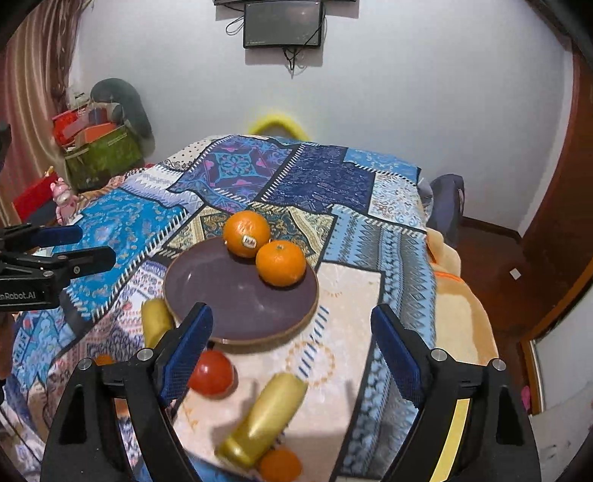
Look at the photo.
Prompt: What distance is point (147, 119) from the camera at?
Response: Approximately 1160 mm.

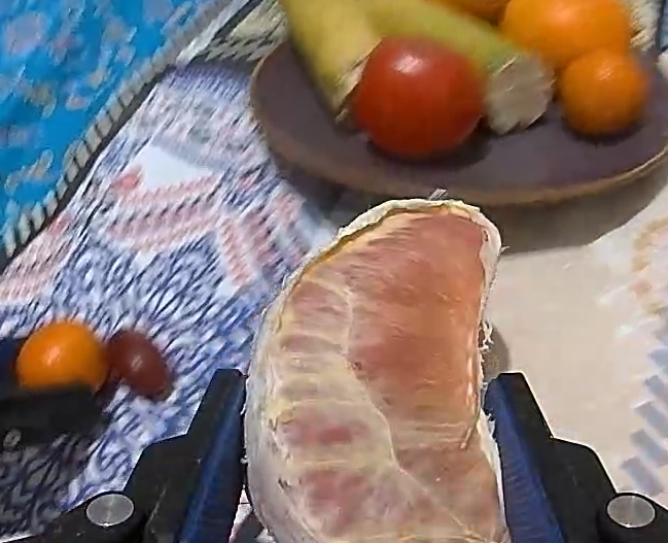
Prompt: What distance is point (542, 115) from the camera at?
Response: Approximately 264 mm.

